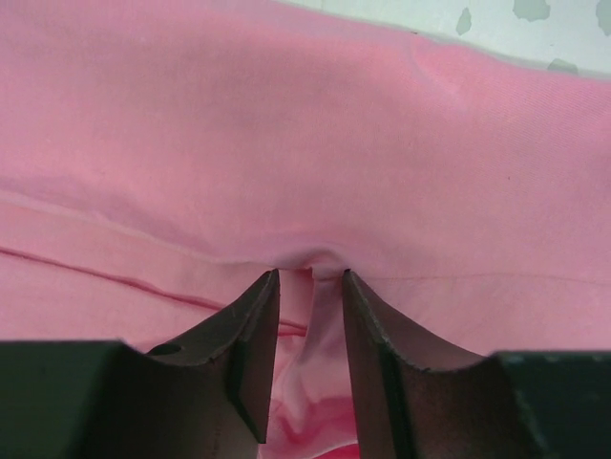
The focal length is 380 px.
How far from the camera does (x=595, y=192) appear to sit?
14.9 cm

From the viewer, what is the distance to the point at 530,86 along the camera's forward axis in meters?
0.135

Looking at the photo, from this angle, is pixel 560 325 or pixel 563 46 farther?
pixel 560 325

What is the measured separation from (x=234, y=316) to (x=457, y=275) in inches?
4.03

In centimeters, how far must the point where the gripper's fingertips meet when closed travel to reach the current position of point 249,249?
3.0

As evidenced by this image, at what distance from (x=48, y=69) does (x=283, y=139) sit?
9.5 centimetres

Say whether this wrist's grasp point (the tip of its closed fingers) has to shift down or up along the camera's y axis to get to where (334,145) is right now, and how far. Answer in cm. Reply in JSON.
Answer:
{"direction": "up", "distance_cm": 5.3}

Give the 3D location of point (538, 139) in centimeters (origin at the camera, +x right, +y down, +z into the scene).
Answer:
(8.6, -3.7, 14.2)

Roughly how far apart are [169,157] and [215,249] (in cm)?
4.2

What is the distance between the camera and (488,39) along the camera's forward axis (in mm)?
136

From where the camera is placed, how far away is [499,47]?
0.137 meters

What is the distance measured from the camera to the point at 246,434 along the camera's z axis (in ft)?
0.252

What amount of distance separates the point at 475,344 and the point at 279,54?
0.145m

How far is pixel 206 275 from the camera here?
16.9 centimetres

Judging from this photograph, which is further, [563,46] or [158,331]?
[158,331]

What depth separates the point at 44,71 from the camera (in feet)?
0.474

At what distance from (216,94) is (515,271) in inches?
5.53

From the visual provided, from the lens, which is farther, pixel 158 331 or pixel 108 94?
pixel 158 331

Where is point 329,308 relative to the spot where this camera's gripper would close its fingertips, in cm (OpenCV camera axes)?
(0.9, 1.4, 1.7)

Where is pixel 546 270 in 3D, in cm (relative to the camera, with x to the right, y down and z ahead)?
(9.9, 1.5, 15.7)

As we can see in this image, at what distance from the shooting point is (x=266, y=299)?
0.111 m

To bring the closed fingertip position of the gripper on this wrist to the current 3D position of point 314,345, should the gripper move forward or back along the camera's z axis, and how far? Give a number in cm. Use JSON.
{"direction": "forward", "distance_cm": 2.1}

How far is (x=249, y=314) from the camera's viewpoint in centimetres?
9.7

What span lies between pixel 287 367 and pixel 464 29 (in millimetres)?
155

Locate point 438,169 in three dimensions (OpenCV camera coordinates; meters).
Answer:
(0.049, -0.025, 0.145)
